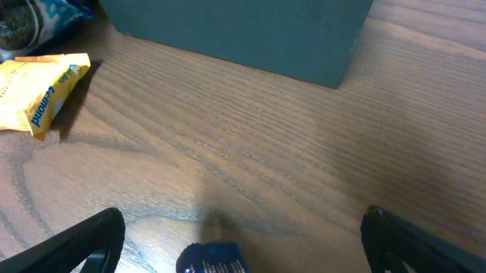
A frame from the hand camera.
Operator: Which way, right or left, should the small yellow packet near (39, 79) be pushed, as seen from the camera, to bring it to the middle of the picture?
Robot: right
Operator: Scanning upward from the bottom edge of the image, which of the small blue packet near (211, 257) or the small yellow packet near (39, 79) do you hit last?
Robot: the small yellow packet
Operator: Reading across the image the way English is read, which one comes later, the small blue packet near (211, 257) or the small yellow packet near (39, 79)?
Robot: the small blue packet
